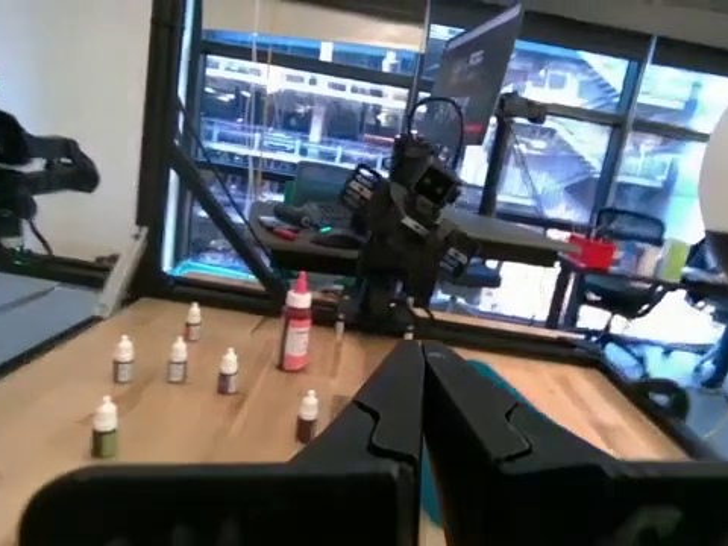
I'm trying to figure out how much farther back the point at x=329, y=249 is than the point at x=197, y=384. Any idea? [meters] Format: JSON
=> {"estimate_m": 0.52}
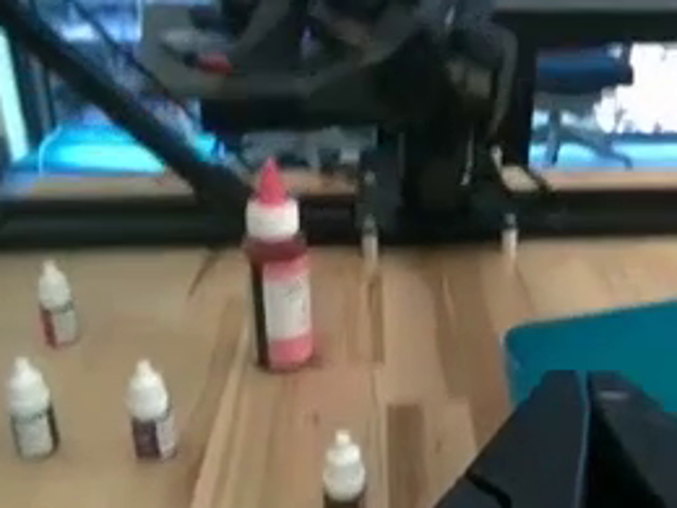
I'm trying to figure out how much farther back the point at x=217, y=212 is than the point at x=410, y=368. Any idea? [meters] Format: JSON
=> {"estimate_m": 0.19}
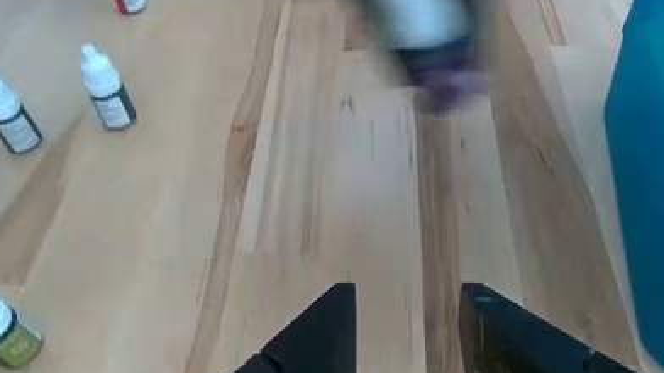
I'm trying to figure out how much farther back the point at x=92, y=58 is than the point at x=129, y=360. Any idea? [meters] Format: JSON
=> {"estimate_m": 0.06}
